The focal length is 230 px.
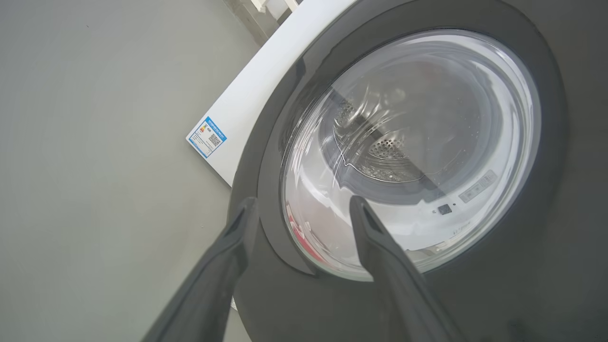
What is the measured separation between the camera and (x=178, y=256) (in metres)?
0.517

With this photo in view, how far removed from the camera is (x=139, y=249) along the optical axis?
470mm

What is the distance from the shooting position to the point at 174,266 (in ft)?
1.648
